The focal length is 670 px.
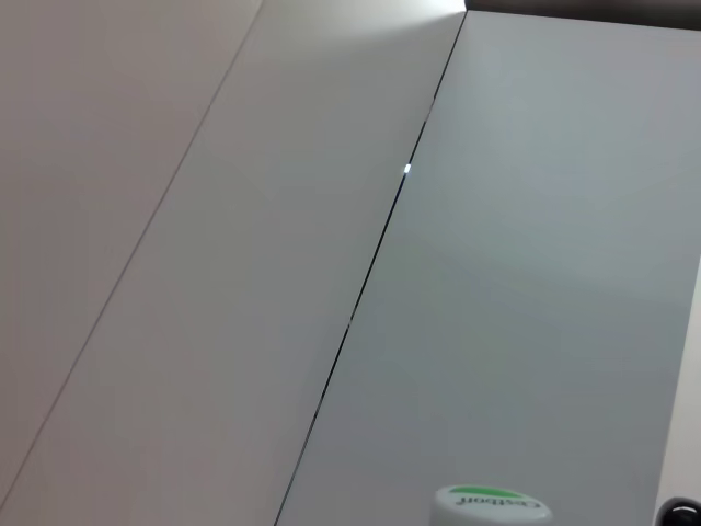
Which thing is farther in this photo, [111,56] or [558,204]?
[558,204]

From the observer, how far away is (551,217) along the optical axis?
34.98 inches

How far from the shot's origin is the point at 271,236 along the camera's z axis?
69.0 centimetres

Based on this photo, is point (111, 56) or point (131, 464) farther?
point (131, 464)

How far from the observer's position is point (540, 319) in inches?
32.75

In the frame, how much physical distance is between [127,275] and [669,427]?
0.603 metres

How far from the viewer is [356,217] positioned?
855mm

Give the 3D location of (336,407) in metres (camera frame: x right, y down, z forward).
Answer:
(-0.008, 0.179, 0.842)

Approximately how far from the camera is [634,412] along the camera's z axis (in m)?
0.761

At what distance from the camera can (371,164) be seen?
868mm

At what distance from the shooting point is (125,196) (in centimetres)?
51.2

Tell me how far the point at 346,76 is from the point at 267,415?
1.305 feet

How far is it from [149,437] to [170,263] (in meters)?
0.152

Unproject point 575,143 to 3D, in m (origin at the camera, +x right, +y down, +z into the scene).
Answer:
(0.321, -0.170, 0.929)

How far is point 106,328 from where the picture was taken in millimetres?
517

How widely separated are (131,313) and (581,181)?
0.628 metres

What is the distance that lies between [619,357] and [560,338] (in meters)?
0.069

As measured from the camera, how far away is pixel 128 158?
509mm

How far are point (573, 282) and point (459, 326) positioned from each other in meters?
0.152

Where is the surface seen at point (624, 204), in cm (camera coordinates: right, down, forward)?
(36.6, -8.0, 87.4)

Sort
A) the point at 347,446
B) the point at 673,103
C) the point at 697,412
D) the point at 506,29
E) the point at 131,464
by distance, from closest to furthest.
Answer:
the point at 131,464 → the point at 347,446 → the point at 673,103 → the point at 506,29 → the point at 697,412

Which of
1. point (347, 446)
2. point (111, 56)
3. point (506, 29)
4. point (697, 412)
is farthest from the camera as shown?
point (697, 412)

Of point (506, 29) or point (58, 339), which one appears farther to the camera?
point (506, 29)
